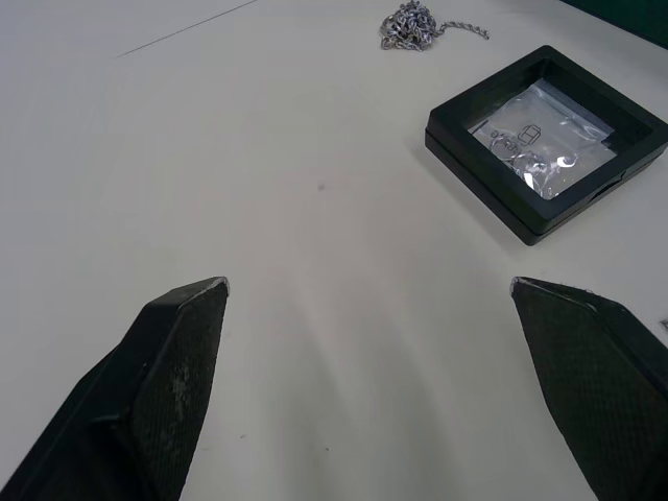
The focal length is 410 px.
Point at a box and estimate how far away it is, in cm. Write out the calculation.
Position in the image: (639, 140)
Edges: (479, 199), (599, 79)
Size in the image = √((599 − 479)² + (199 − 79)²) = 170 px
Actual size ≈ 7.4 cm
Depth = focal length × actual size ÷ size in the image = 410 × 7.4 ÷ 170 = 17.8 cm
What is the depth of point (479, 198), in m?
0.179
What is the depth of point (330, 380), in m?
0.153
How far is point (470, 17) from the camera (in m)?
0.232
